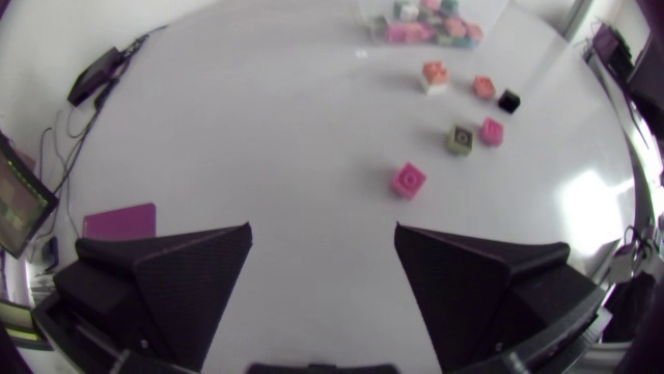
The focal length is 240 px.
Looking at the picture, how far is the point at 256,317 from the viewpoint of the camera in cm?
22.8

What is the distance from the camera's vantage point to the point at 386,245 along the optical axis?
0.251 metres

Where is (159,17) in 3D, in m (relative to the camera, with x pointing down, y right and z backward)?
(-0.459, -0.491, -0.469)

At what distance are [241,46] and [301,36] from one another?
122 mm

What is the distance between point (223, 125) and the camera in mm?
331

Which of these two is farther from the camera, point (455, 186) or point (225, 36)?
point (225, 36)

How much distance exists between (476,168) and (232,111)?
36.9 centimetres

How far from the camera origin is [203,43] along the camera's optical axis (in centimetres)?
42.8

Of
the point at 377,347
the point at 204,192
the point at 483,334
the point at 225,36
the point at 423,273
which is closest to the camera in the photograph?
the point at 483,334

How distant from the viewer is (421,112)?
1.028 feet

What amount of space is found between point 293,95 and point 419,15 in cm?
24.7

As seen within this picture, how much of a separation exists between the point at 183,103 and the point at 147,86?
0.527 ft

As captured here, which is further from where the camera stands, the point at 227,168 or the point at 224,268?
the point at 227,168

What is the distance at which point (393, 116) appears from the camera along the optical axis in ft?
1.029

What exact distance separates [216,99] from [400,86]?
29.9 centimetres

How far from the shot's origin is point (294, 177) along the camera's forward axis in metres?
0.291

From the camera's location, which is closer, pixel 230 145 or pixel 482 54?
pixel 230 145

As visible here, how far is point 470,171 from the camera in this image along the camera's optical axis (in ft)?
0.901

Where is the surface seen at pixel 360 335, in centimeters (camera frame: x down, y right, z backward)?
(18.4, 4.3, -21.3)

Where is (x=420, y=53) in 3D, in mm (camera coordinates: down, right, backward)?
(-209, 177, -361)

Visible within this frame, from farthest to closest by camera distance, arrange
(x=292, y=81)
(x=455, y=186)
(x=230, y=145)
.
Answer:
(x=292, y=81)
(x=230, y=145)
(x=455, y=186)

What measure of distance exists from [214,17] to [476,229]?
0.711 metres

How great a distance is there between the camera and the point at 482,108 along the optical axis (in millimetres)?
311
